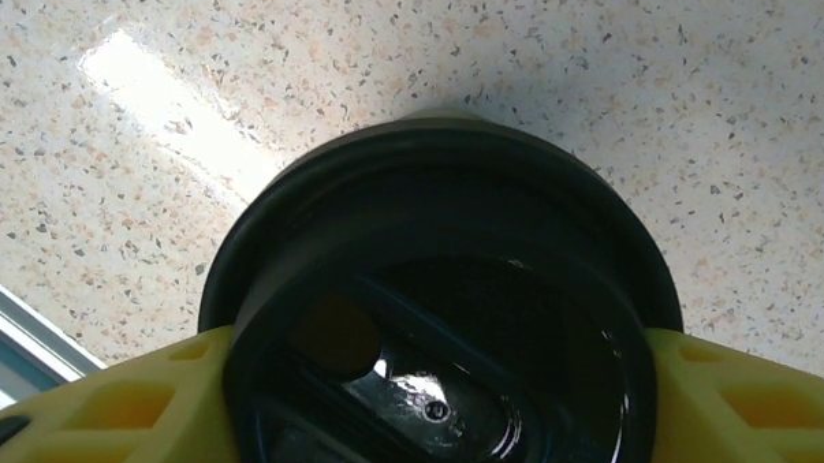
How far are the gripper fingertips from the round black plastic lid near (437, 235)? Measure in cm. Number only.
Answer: 3.1
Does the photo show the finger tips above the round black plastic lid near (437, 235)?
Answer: no
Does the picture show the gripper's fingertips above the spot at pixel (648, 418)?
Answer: yes
